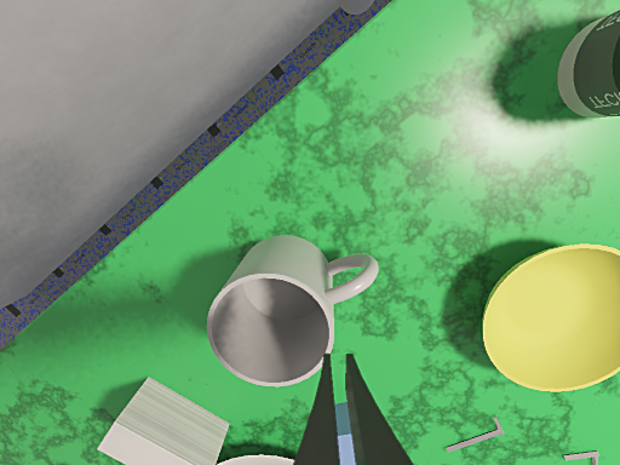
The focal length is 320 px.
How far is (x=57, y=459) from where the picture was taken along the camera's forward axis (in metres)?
0.34

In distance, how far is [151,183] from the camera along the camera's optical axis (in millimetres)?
880

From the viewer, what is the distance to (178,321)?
29.0 centimetres

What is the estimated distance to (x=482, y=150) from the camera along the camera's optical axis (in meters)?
0.24

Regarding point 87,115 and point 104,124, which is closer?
point 87,115

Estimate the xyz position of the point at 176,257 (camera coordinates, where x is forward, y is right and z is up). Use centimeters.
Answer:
(27.4, -11.3, -2.1)

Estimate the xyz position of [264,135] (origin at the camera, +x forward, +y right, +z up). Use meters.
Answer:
(0.244, -0.034, 0.073)

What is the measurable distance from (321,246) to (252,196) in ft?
0.22

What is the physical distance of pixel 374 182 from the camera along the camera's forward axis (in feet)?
0.82

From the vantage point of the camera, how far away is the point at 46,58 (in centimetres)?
29.6

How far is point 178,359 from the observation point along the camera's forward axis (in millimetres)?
301

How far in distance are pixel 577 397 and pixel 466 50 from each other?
1.021ft

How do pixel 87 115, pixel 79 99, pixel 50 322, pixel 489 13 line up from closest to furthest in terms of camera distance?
pixel 489 13, pixel 50 322, pixel 79 99, pixel 87 115

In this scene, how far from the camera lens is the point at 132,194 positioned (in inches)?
34.00

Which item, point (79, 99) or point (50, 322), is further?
point (79, 99)

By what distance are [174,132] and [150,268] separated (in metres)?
0.50

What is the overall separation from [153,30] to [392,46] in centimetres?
29.0
